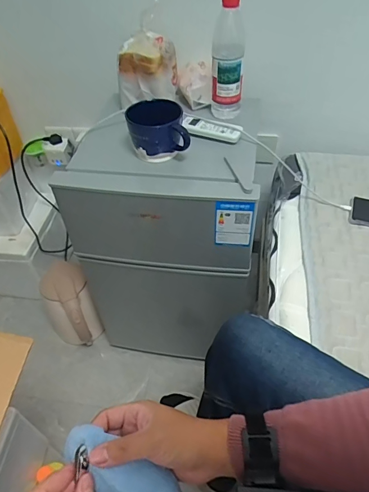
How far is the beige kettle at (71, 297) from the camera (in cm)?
108.9
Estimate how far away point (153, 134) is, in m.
0.66
